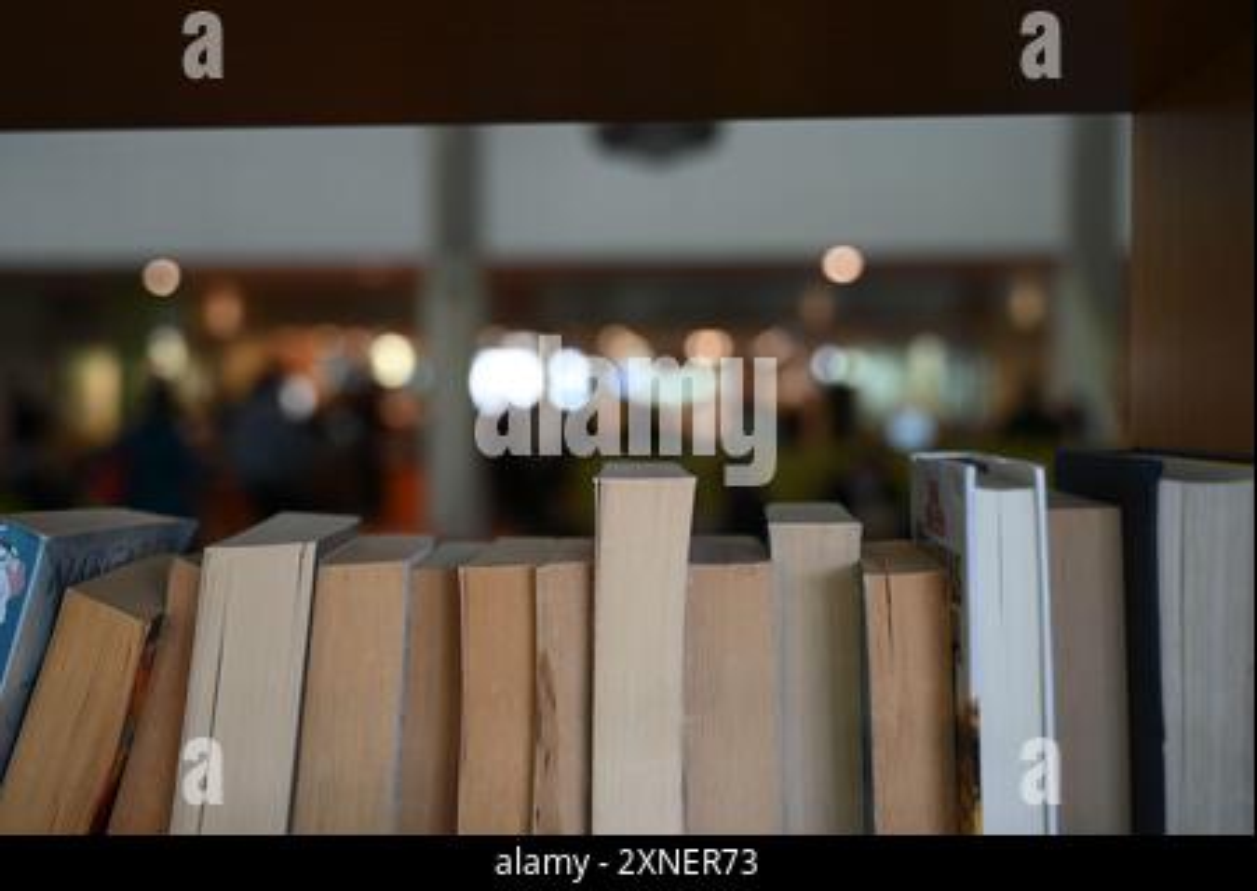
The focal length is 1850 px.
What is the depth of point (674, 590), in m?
0.78
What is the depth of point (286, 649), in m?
0.79
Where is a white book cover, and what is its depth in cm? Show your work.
Location: (995, 632)
Edge pixels: (976, 453), (1018, 833)
Size in pixels = √((1018 - 976)² + (833 - 453)²) = 382 px
Real size ≈ 15.9 cm
Distance = focal length × real size / size in pixels = 1850 × 15.9 / 382 = 77.0 cm
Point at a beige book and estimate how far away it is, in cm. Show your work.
Location: (641, 649)
Edge pixels: (635, 833), (643, 465)
Size in pixels = √((643 - 635)² + (833 - 465)²) = 368 px
Real size ≈ 15.6 cm
Distance = focal length × real size / size in pixels = 1850 × 15.6 / 368 = 78.4 cm
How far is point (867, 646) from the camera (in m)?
0.79
